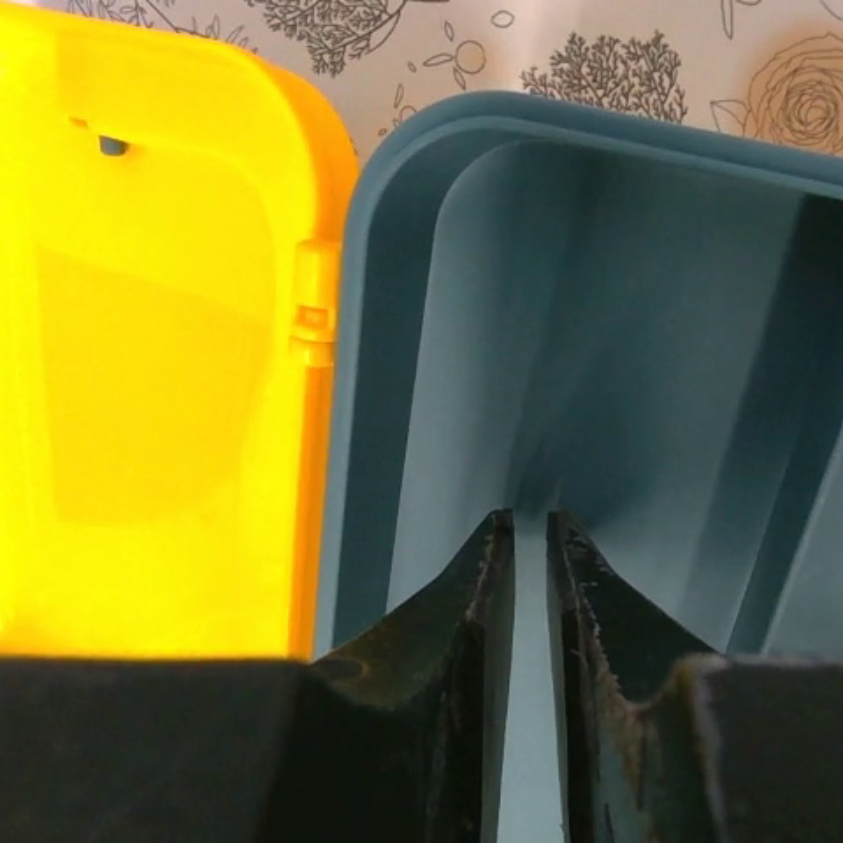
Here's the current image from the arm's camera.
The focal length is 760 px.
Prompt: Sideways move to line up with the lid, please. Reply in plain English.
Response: From here, 10.2cm left.

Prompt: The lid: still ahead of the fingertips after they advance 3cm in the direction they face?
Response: yes

